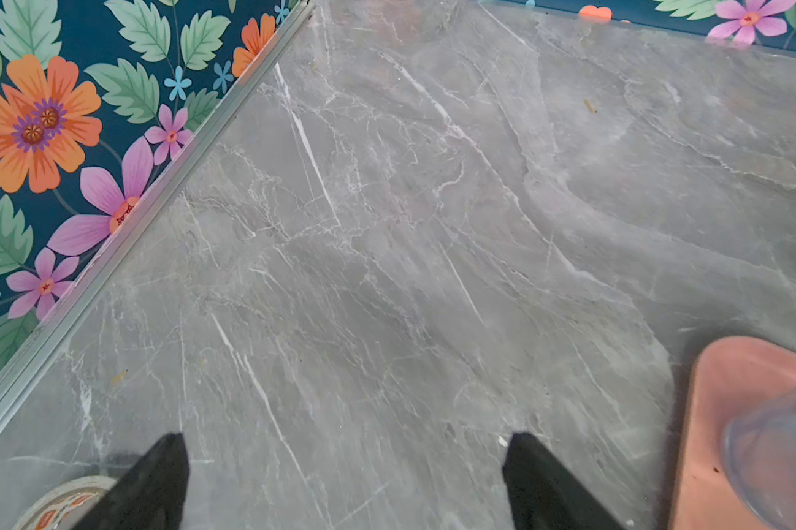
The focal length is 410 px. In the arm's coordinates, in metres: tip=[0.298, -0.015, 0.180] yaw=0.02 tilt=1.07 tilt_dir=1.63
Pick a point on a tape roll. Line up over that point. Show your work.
Tape roll: pixel (53, 520)
Where the gripper would land: (367, 500)
Offset right in the image ≈ -0.181 m
Offset up in the image ≈ -0.007 m
Image right, in the arm's axes = (cos(yaw), sin(yaw)) = (cos(0.02), sin(0.02)) = (1.000, 0.020)
Image up, in the arm's axes = (-sin(yaw), cos(yaw)) = (-0.020, 1.000)
Move = offset right * image right + offset up * image up = -0.181 * (1.000, 0.020) + (-0.007) * (-0.020, 1.000) = (-0.181, -0.011) m
New position = tip + move = (0.298, -0.015) + (-0.181, -0.011) = (0.117, -0.026) m
Distance to move = sqrt((-0.181)^2 + (-0.011)^2) = 0.181 m
Lined up before moving (within 0.02 m)? 0.181 >= 0.02, so no
